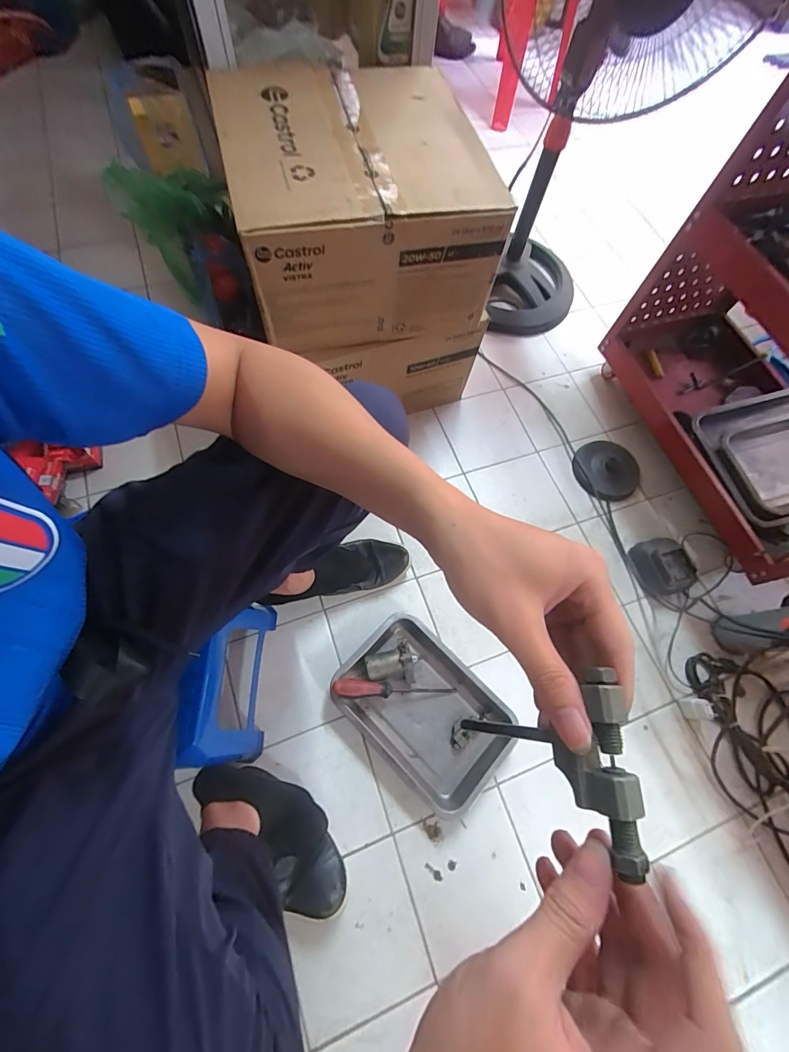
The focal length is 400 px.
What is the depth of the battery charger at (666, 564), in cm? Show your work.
Opposite edges: (652, 538), (675, 595)
True span: about 13.4 cm
Span in the image = sqrt((675 - 652)^2 + (595 - 538)^2) = 61 px
Distance = focal length * true span / span in the image = 400 * 13.4 / 61 = 87.9 cm
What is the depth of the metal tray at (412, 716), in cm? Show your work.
Opposite edges: (359, 648), (490, 779)
True span: about 33.9 cm
Span in the image = sqrt((490 - 359)^2 + (779 - 648)^2) = 185 px
Distance = focal length * true span / span in the image = 400 * 33.9 / 185 = 73.3 cm
